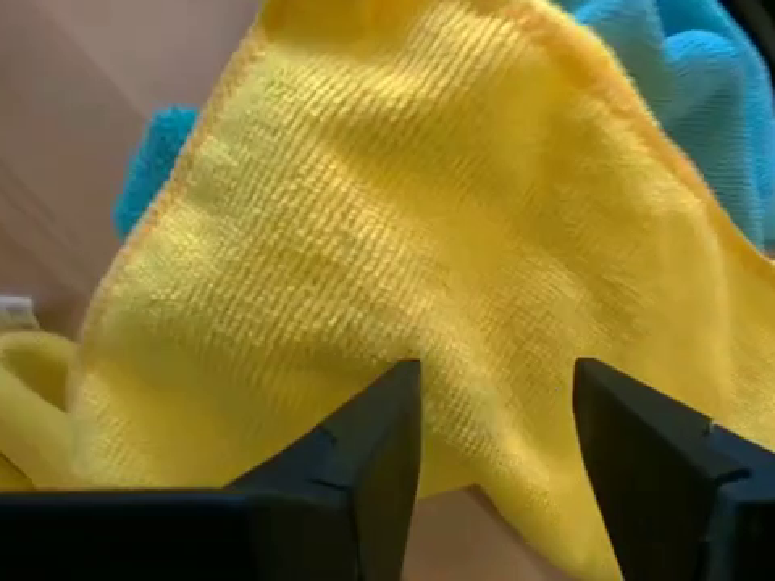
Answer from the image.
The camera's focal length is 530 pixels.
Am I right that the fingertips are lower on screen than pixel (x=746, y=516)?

No.

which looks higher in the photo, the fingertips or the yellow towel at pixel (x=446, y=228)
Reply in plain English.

The yellow towel at pixel (x=446, y=228) is higher in the photo.

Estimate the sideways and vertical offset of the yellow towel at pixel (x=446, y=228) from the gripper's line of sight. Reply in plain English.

For a straight-on approach to the yellow towel at pixel (x=446, y=228), shift the end effector 12mm to the left and 29mm up.

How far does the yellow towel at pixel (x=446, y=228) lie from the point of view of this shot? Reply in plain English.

The z-distance from the camera to the yellow towel at pixel (x=446, y=228) is 113mm.

